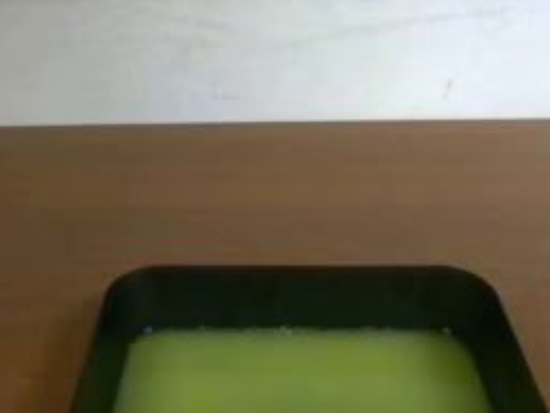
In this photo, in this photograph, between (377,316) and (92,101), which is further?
(92,101)

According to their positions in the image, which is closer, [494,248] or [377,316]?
[377,316]

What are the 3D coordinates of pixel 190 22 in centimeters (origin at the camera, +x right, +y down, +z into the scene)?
(-7.1, -15.1, 58.0)

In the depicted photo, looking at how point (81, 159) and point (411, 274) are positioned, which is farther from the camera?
point (81, 159)

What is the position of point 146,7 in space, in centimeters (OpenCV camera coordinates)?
(-10.6, -16.3, 57.4)

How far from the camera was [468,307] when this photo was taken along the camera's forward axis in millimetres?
362

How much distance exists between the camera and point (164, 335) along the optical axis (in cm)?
37.4

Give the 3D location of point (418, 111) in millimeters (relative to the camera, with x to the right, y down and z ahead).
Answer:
(122, -82, 621)

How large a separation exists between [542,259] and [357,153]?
17.8 centimetres

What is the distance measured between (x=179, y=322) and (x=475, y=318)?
15.3 centimetres

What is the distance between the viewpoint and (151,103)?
61.5 centimetres

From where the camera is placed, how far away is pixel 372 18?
580mm

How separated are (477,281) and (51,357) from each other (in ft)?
0.723

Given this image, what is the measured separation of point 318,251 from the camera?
44.7 cm

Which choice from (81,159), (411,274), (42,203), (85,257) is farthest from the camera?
(81,159)

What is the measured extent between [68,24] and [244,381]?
1.215 ft

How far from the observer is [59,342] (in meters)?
0.372

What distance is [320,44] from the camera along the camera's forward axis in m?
0.591

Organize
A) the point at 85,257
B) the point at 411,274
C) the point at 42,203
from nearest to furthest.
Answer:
the point at 411,274
the point at 85,257
the point at 42,203

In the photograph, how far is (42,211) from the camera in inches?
19.42

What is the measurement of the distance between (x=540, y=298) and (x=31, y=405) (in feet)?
0.914

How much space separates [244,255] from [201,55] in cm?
22.2

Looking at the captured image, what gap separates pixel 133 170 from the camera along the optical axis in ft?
1.791
